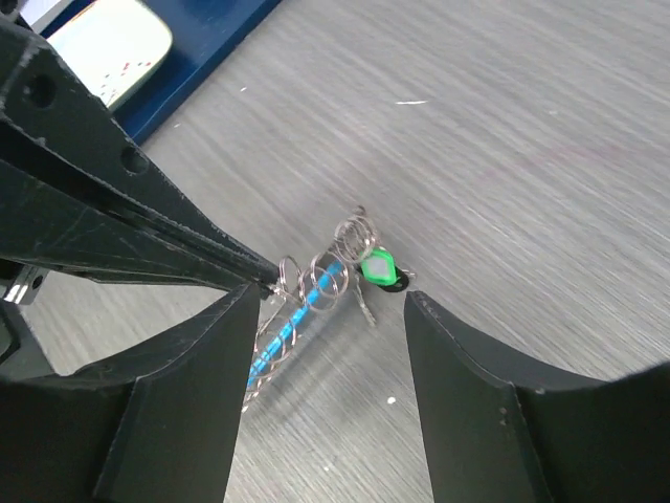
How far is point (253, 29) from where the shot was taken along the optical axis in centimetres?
40.6

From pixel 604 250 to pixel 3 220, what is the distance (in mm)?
323

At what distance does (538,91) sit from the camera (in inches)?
12.82

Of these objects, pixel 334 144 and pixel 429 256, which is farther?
pixel 334 144

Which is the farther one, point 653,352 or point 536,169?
point 536,169

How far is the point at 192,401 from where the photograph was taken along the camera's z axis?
0.085m

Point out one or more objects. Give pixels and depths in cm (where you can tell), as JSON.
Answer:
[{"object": "green-tagged key", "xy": [377, 266], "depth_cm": 24.8}, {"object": "keyring", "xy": [299, 314]}]

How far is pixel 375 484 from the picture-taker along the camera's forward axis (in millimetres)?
266

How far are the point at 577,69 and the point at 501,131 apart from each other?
0.080 m

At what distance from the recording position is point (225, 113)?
0.381 meters

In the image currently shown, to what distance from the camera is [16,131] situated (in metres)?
0.095

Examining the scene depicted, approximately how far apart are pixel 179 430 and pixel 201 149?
1.101ft

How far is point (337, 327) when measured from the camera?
302mm

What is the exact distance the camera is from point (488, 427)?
7.0cm

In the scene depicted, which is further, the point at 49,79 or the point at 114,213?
the point at 114,213

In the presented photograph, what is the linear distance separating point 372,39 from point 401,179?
0.146m

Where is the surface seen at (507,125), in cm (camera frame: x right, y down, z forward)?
(13.5, -9.9, 32.2)

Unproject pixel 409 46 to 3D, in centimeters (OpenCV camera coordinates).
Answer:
(6.5, -18.2, 36.3)
